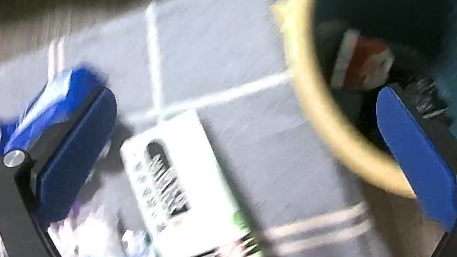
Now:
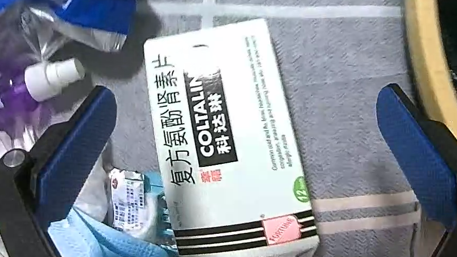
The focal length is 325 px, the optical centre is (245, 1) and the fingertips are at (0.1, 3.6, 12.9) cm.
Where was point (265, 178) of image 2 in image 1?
[210, 217]
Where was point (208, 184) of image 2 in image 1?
[175, 229]
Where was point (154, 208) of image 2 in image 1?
[154, 255]
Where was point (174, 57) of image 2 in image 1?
[141, 150]
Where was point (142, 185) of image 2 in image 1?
[144, 241]
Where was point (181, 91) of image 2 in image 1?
[148, 171]
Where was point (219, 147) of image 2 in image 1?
[178, 203]
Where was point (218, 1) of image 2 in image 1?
[166, 103]
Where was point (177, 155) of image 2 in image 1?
[154, 214]
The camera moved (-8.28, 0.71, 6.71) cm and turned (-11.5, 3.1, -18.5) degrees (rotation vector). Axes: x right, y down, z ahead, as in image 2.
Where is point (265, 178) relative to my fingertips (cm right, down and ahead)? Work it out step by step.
Match in image 1: (210, 217)
Lens distortion: too large to triangulate
Estimated depth ≈ 14.0 cm
Right of the camera ≈ 1.0 cm
Down from the camera ≈ 8.6 cm
Offset = (right, down, depth) − fingertips = (1.0, 8.6, 14.0) − (0.1, 3.6, 12.9) = (0.9, 5.0, 1.1) cm
Between the fingers? no
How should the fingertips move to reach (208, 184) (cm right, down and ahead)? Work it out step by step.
Match in image 1: (175, 229)
Lens distortion: too large to triangulate
Estimated depth ≈ 14.1 cm
Right of the camera ≈ -1.8 cm
Down from the camera ≈ 9.0 cm
Offset = (right, down, depth) − fingertips = (-1.8, 9.0, 14.1) − (0.1, 3.6, 12.9) = (-1.9, 5.4, 1.2) cm
Between the fingers? no
